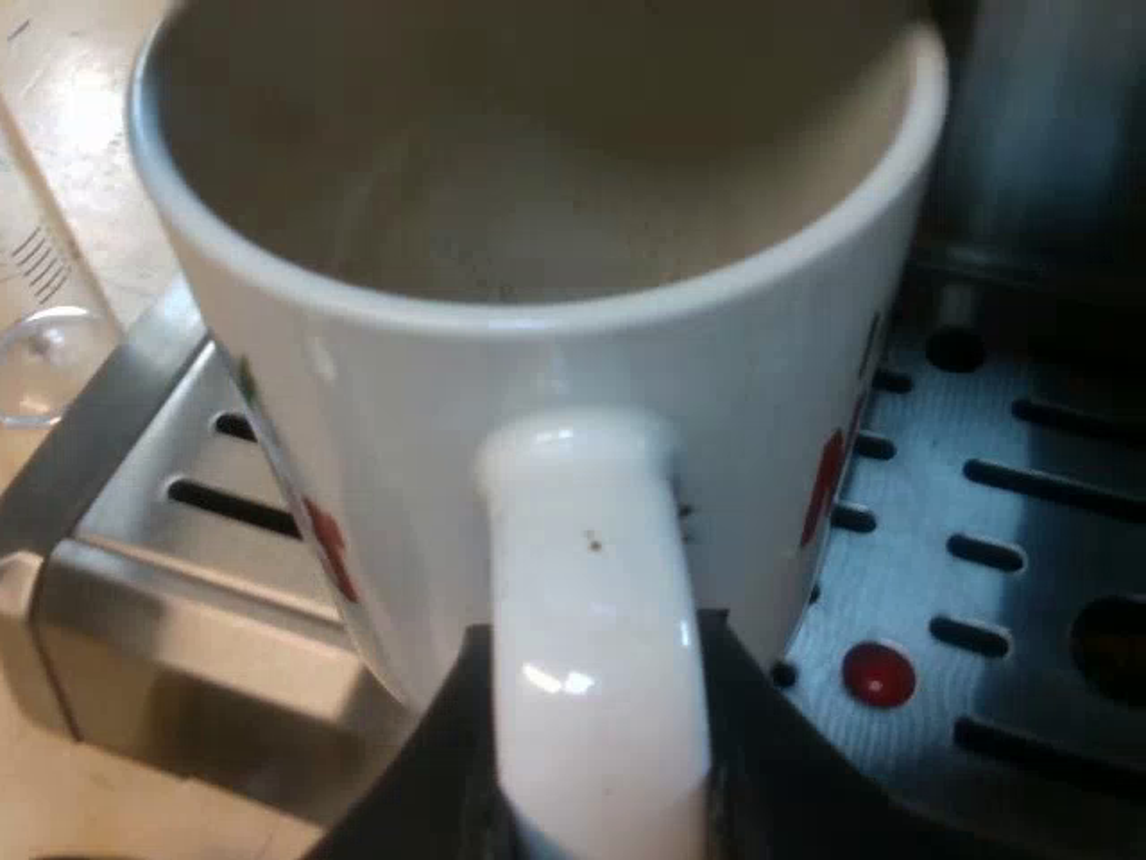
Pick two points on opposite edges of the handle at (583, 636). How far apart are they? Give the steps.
Actual size ~ 1.6 cm
Endpoints: (493, 641), (699, 631)
Size in the image = sqrt((699 - 493)**2 + (641 - 631)**2) = 206 px
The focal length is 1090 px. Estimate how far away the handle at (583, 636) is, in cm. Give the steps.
Depth = focal length * actual size / size in the image = 1090 * 1.6 / 206 = 8.5 cm
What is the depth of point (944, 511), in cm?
19.0
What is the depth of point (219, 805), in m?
0.221
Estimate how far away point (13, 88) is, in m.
0.370
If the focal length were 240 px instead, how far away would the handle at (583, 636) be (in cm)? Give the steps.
Depth = focal length * actual size / size in the image = 240 * 1.6 / 206 = 1.9 cm
